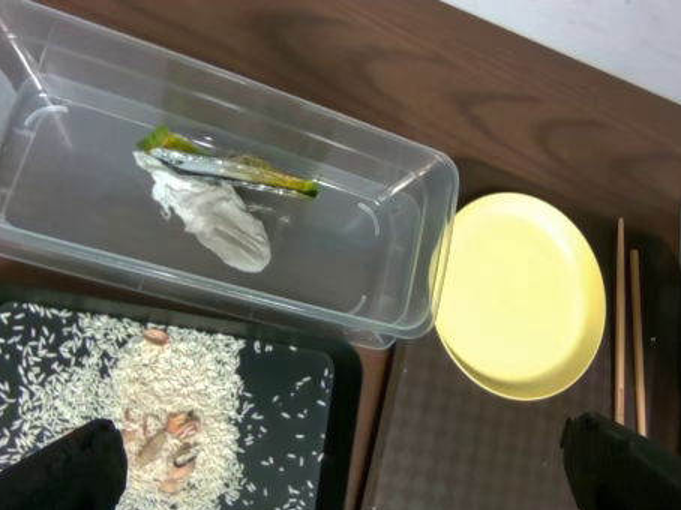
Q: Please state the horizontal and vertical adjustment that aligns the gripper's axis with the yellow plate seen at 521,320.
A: right by 168 millimetres, down by 167 millimetres
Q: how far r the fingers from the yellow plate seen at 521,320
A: approx 394 millimetres
